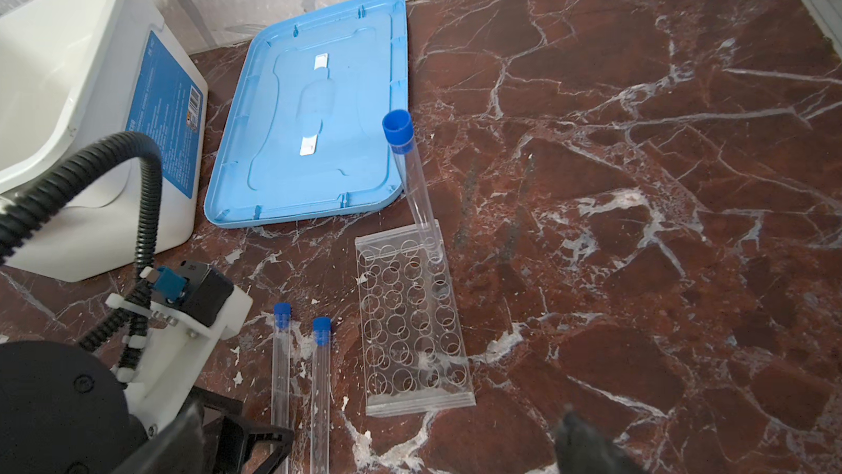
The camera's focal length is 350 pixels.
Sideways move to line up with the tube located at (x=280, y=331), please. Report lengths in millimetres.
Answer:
85 millimetres to the left
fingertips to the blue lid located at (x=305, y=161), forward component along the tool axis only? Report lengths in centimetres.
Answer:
34.4 centimetres
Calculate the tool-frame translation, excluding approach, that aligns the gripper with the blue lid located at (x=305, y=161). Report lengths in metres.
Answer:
0.077 metres to the left / 0.037 metres down
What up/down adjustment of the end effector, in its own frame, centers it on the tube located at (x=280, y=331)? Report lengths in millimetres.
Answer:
148 millimetres down
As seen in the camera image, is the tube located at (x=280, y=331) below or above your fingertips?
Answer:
above
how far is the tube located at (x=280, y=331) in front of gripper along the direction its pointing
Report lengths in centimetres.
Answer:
19.7 centimetres
